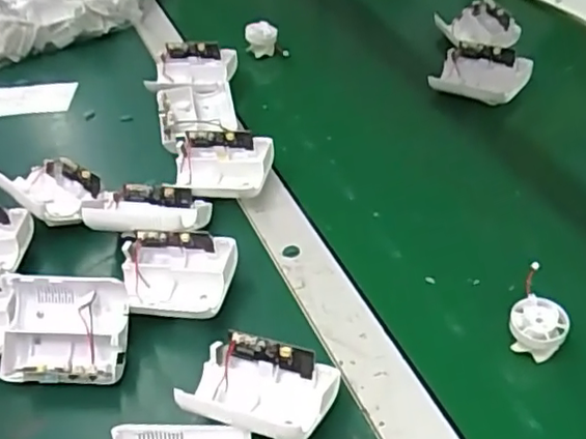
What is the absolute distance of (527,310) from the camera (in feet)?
1.343

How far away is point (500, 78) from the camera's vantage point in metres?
0.635

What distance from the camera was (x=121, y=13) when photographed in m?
0.781

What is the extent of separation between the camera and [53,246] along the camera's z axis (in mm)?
526

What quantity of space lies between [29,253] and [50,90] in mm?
236

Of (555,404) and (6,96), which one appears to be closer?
(555,404)

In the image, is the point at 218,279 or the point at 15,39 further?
the point at 15,39

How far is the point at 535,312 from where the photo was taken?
1.340 feet

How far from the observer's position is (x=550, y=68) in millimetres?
972

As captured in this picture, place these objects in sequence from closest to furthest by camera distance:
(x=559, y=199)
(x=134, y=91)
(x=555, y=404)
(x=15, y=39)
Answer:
(x=555, y=404), (x=559, y=199), (x=134, y=91), (x=15, y=39)

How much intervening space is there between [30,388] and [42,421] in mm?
23

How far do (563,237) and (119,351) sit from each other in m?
0.343

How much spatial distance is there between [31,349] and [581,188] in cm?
46.9

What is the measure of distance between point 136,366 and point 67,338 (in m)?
0.049

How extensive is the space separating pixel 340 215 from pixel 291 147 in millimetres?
112

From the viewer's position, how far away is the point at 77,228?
0.518 meters

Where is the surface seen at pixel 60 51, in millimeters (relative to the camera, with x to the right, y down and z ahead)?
(-264, -191, 739)

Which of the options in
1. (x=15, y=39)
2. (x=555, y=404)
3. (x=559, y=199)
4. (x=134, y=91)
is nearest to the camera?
(x=555, y=404)

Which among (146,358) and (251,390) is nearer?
(251,390)

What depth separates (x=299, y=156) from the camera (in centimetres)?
60.6

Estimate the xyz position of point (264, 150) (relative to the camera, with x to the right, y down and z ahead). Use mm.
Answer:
(-24, -59, 554)

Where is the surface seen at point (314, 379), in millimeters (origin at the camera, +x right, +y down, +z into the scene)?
(14, 100, 396)

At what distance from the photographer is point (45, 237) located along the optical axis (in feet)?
1.722
